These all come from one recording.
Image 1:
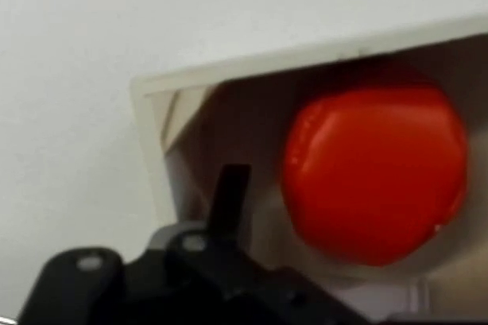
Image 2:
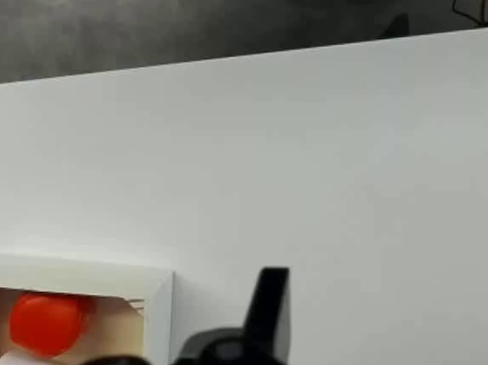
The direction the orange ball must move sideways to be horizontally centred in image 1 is left.
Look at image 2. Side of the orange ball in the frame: left.
